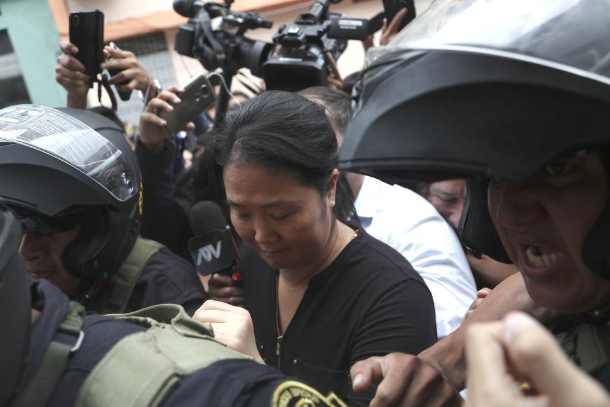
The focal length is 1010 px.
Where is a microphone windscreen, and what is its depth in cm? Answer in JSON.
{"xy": [206, 218], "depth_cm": 157.5}
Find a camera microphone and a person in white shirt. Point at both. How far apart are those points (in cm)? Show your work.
Camera microphone: at (212, 241), depth ≈ 154.6 cm
Person in white shirt: at (408, 227), depth ≈ 162.1 cm
Offset across the image ≈ 30.7 cm
Depth offset = 162.1 - 154.6 = 7.5 cm
Distance = √(offset across the image² + depth offset²) = √(30.7² + 7.5²) = 31.6 cm
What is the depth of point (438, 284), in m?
1.543
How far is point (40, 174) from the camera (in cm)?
146.6
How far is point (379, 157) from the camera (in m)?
1.028
